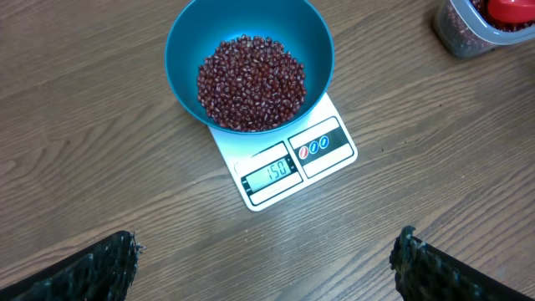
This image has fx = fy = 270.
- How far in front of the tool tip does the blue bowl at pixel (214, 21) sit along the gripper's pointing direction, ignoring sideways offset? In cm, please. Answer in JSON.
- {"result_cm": 28}
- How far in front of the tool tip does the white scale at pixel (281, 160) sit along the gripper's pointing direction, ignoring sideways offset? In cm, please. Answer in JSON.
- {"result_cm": 22}
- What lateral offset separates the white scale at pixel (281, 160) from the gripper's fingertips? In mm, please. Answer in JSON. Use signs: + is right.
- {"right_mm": 16}
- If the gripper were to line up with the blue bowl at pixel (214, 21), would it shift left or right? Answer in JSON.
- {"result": "left"}
